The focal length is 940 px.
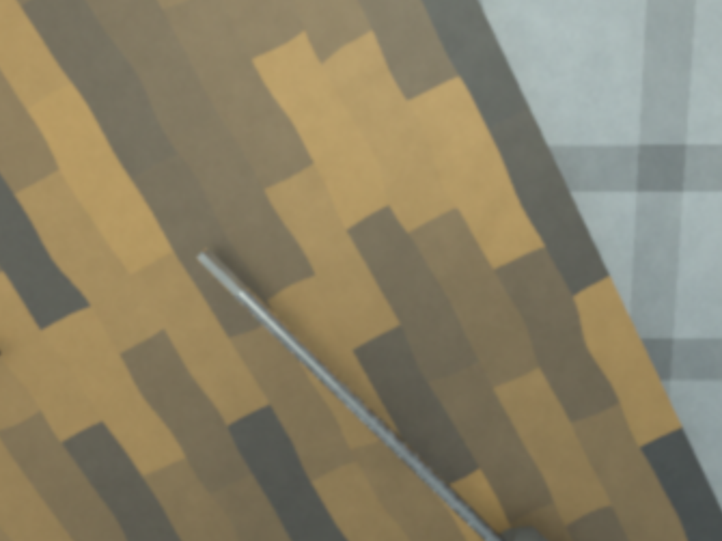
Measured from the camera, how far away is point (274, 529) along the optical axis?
0.196 m

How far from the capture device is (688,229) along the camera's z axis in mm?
174

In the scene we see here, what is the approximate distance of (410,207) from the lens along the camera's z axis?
0.176 meters

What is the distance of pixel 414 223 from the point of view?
17.7 cm
